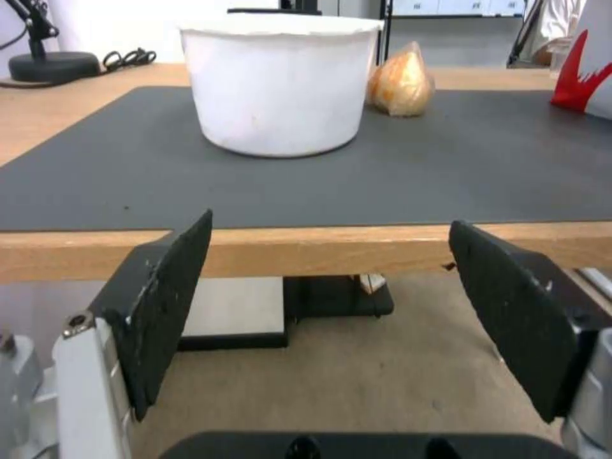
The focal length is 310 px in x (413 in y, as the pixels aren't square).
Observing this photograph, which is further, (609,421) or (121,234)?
(121,234)

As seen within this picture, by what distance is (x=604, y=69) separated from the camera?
0.419 metres

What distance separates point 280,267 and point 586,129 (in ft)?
1.462

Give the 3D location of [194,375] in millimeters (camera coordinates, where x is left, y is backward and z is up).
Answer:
(392, -1092, -384)

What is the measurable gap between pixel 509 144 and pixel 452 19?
296.3 centimetres

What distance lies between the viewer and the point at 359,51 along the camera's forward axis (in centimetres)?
30.0

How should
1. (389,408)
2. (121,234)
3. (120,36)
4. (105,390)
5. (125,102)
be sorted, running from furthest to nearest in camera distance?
1. (389,408)
2. (120,36)
3. (125,102)
4. (121,234)
5. (105,390)

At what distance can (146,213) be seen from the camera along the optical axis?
0.793 ft

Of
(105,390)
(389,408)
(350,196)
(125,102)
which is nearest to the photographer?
(105,390)

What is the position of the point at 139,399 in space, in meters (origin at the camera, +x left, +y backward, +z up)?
(0.046, -0.085, -0.035)

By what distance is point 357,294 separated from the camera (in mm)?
1313

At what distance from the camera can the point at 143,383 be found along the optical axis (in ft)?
0.285

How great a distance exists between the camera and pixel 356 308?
126.1 centimetres

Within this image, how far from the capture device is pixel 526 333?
0.088 m

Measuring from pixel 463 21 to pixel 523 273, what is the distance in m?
3.339

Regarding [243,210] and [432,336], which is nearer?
[243,210]

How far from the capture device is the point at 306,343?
119.1cm

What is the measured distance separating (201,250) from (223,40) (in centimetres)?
19.7

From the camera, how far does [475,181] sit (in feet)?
0.953

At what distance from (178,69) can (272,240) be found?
0.605 metres

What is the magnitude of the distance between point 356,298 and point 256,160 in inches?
41.16

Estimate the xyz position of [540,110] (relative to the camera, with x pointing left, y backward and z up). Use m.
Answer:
(-0.369, -0.478, 0.142)

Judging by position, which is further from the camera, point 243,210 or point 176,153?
point 176,153
